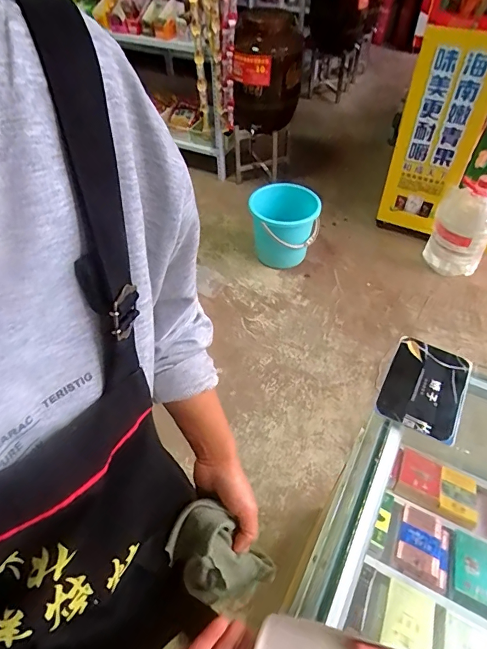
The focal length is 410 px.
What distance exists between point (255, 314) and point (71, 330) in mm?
1569

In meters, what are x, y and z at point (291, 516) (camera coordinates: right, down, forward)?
(0.151, 0.605, 1.304)

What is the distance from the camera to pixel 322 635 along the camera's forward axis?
0.38m

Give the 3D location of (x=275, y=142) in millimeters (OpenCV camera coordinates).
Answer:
(158, -911, 2068)

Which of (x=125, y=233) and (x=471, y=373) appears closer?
(x=125, y=233)

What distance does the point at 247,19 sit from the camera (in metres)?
1.68

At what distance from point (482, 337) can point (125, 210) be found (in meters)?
1.81

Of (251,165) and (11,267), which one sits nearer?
(11,267)

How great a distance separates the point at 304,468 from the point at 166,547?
1000mm

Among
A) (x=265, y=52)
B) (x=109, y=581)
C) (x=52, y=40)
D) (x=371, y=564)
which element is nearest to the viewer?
(x=52, y=40)

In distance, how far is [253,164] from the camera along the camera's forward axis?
232.6 cm

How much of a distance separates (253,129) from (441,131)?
2.719ft

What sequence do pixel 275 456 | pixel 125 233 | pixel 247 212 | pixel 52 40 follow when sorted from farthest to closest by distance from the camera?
pixel 247 212 → pixel 275 456 → pixel 125 233 → pixel 52 40

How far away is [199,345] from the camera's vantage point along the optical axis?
446 mm

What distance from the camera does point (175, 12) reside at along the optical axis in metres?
1.81

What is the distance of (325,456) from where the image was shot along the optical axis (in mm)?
1406

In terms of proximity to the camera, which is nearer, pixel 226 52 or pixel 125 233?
pixel 125 233

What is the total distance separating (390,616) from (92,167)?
22.69 inches

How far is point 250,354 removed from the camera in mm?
1672

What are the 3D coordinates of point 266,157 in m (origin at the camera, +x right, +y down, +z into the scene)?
(0.127, -0.910, 2.247)

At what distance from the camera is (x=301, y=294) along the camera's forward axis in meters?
1.86

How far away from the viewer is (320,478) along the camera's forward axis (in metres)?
1.36

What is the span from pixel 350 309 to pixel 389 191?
2.096 ft
